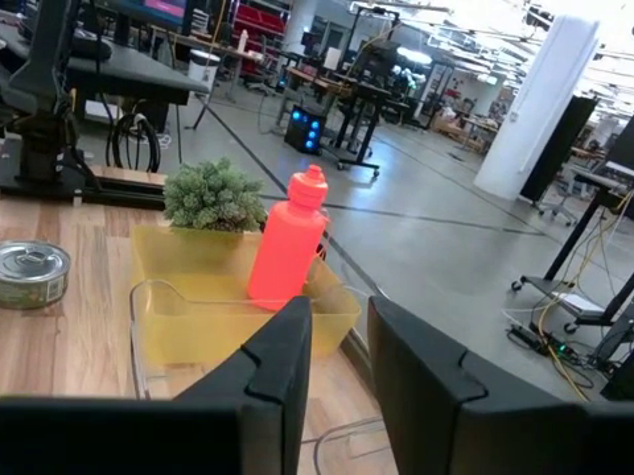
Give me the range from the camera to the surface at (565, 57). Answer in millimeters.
about 5239 millimeters
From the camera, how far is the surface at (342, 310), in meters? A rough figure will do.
about 0.54 meters
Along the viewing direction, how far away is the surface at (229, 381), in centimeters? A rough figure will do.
about 6 centimeters
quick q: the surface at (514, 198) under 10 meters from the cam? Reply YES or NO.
YES
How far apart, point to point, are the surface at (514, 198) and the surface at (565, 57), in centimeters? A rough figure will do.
about 187 centimeters
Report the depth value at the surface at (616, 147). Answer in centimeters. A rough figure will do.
about 297 centimeters
